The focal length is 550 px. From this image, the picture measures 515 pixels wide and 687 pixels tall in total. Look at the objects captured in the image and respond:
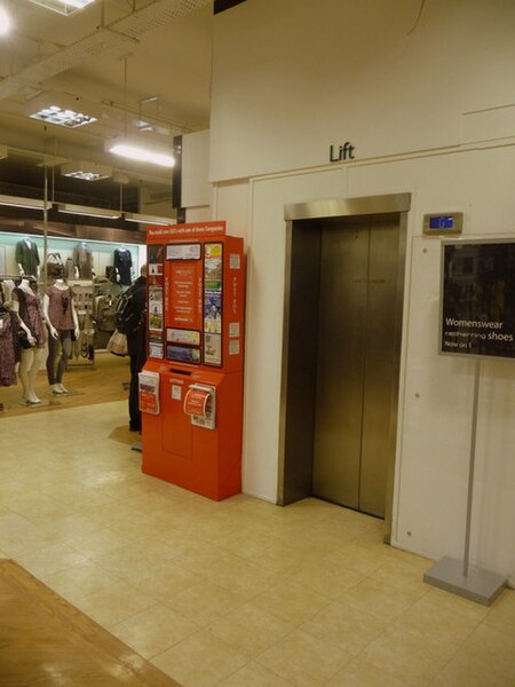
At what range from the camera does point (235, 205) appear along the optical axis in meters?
4.30

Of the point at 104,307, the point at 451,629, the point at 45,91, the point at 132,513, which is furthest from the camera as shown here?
the point at 104,307

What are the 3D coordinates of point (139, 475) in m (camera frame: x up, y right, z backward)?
(-1.13, -1.02, -4.72)

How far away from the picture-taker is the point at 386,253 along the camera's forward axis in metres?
3.87

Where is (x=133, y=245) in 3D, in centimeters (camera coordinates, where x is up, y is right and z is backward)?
(230, -291, -1290)

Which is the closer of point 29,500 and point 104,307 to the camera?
point 29,500

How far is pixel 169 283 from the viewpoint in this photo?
439cm

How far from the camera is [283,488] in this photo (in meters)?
4.12

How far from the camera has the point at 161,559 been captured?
10.8 ft

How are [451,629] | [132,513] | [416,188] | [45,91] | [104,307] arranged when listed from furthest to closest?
[104,307]
[45,91]
[132,513]
[416,188]
[451,629]

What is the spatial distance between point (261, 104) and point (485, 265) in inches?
83.2

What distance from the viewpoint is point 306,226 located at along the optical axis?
4.03 m

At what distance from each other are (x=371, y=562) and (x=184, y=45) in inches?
194

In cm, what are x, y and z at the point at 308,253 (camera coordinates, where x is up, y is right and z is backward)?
(67, 38, -409)

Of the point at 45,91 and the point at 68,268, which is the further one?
the point at 68,268

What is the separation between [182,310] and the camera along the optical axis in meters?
4.33

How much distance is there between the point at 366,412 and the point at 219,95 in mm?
2676

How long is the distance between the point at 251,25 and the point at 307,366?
254 centimetres

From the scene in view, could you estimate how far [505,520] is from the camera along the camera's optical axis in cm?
305

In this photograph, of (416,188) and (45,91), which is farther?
(45,91)

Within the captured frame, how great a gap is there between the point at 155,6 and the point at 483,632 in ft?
13.9

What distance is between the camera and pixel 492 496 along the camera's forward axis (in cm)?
309

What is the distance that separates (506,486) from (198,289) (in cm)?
247
